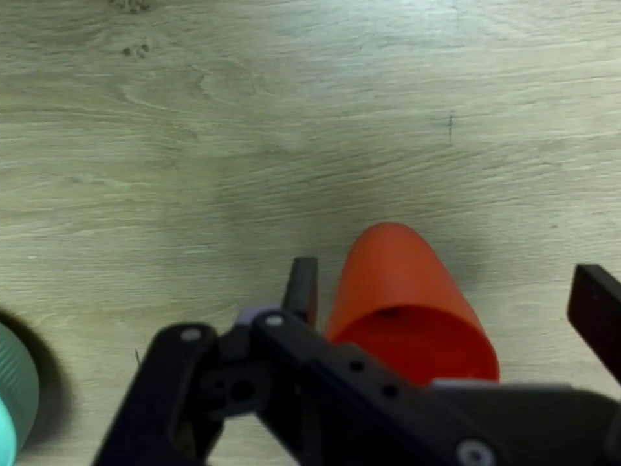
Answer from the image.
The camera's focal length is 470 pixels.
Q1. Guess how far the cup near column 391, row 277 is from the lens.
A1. 22.7 centimetres.

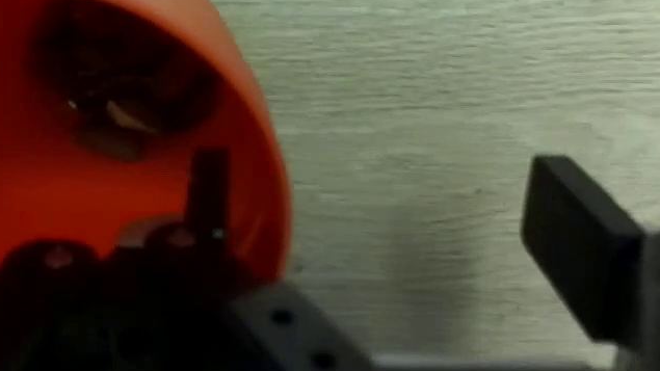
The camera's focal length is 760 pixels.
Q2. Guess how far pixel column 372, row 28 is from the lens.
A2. 25.1 centimetres.

